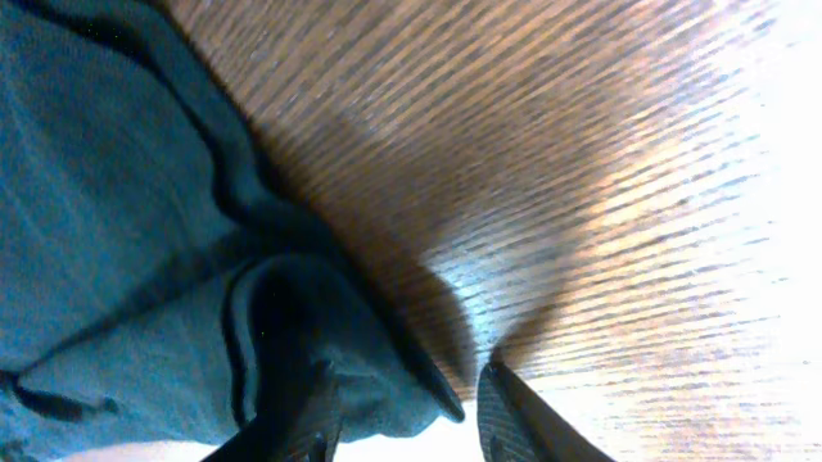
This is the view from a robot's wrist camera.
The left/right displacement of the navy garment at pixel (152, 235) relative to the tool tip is 6.7 cm to the left.
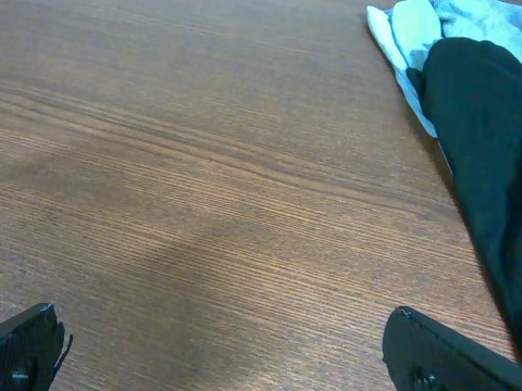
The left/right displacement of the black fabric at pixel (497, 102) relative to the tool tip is 22.0 cm to the right.
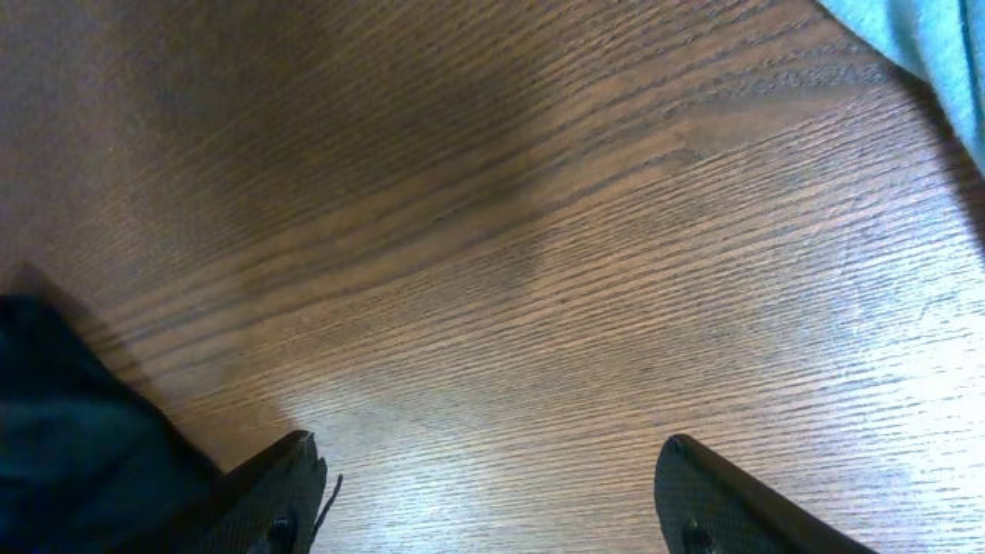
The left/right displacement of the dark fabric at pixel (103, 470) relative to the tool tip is 17.4 cm to the left.
